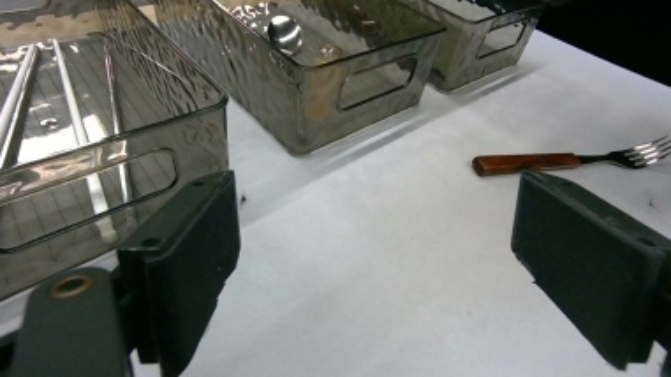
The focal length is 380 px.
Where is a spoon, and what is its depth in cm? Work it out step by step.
Pixel: (282, 29)
Edges: (271, 19), (298, 46)
Span in pixels = sqrt((298 - 271)^2 + (46 - 19)^2) = 38 px
Physical span: about 3.9 cm
Distance from the camera = focal length * physical span / span in pixels = 380 * 3.9 / 38 = 39.0 cm
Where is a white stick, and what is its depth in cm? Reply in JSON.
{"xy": [110, 236], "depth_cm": 20.3}
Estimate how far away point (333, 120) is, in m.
0.289
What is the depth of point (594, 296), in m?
0.074
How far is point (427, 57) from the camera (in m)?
0.320
